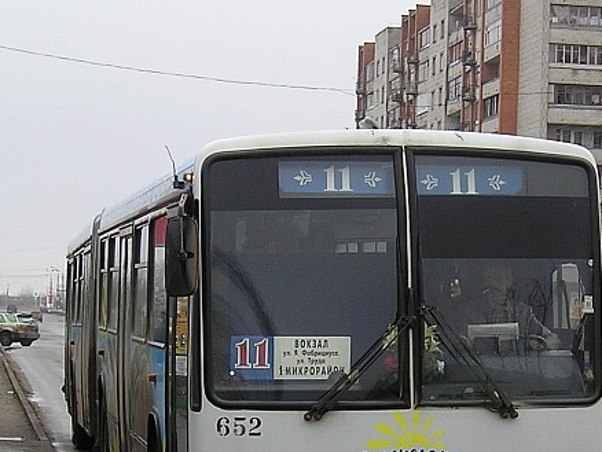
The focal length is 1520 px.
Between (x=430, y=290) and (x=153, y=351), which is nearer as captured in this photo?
(x=430, y=290)

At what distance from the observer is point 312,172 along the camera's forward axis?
29.3 feet

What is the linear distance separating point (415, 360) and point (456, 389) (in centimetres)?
29

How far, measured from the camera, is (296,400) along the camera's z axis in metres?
8.55

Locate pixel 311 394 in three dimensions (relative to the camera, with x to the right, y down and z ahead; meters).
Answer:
(0.06, 0.96, 8.56)

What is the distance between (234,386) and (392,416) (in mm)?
915

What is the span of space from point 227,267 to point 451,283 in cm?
130

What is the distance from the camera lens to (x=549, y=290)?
8.95 m

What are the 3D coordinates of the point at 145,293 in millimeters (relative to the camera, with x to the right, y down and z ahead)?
(-1189, 515, 11578)

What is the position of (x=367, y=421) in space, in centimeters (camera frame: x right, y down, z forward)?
(38, 111, 855)

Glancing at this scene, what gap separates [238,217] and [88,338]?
8617 mm

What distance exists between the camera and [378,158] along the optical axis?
905cm

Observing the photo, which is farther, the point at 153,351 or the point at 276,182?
the point at 153,351

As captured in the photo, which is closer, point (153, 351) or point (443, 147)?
point (443, 147)

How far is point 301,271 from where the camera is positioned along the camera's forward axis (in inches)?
345

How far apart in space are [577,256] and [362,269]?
1.34 meters

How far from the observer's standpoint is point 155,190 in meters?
11.5

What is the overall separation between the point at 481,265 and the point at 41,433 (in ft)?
45.7

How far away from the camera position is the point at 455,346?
871 centimetres

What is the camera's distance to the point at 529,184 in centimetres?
916

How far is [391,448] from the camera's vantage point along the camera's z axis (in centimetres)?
855
